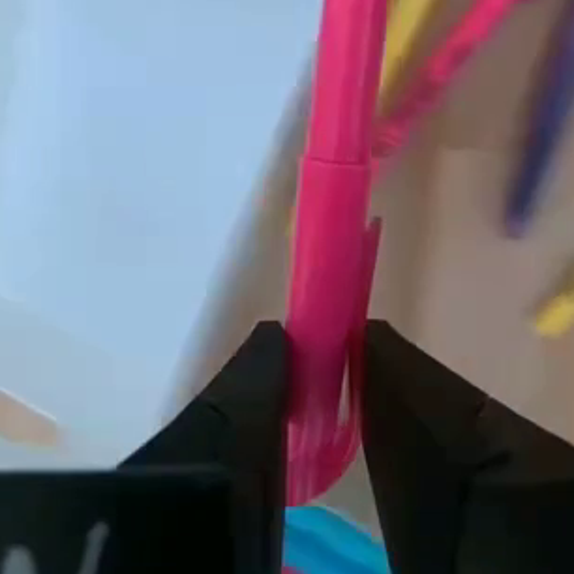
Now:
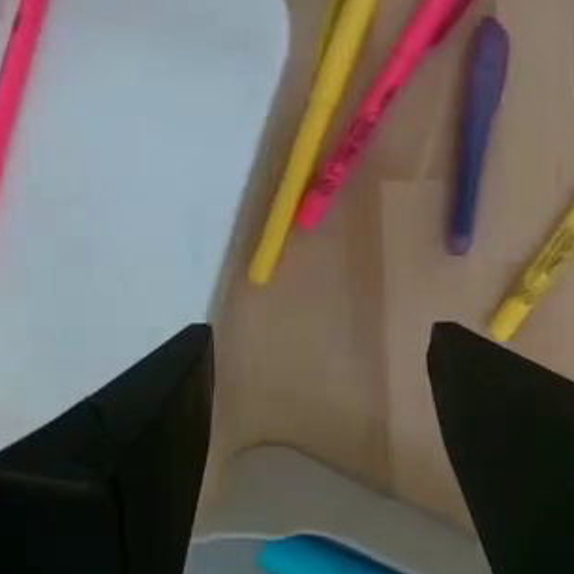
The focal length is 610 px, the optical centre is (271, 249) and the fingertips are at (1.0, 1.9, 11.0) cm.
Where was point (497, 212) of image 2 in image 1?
[565, 198]
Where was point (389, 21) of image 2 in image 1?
out of view
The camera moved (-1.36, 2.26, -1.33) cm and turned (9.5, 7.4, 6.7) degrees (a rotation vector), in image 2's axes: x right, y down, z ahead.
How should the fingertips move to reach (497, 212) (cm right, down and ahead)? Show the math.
Match in image 1: (565, 198)
Lens distortion: small
With the camera's turn undone = (565, 198) rotated by (-9.5, -7.4, -6.7) degrees = (471, 272)
Disparity in y = 272 - 212 = 60 px
Pixels from centre = 272 - 249 = 23 px
Depth = (focal length * move down - pixels from centre * move ahead) / disparity = (610 * 2.26 - 23 * (-1.33)) / 60 = (1378.6 - (-30.59)) / 60 = 1409.19 / 60 = 23.5 cm
Right of the camera = (x - centre x) * depth / focal length = (497 - 271) * 23.5 / 610 = 8.7 cm
Down from the camera = (y - centre y) * depth / focal length = (212 - 249) * 23.5 / 610 = -1.4 cm
From the fingertips = (right, down, depth) - fingertips = (8.7, -1.4, 23.5) - (1.0, 1.9, 11.0) = (7.7, -3.3, 12.5) cm
Between the fingers? no
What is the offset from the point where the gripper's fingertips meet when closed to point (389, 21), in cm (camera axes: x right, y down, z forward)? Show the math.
Match in image 1: out of view, so can't triangulate
Estimated depth ≈ 23.6 cm
Right of the camera = (x - centre x) * depth / focal length = (389 - 271) * 23.6 / 610 = 4.6 cm
Down from the camera = (y - centre y) * depth / focal length = (21 - 249) * 23.6 / 610 = -8.8 cm
From the fingertips = (right, down, depth) - fingertips = (4.6, -8.8, 23.6) - (1.0, 1.9, 11.0) = (3.6, -10.7, 12.6) cm
Between the fingers? no
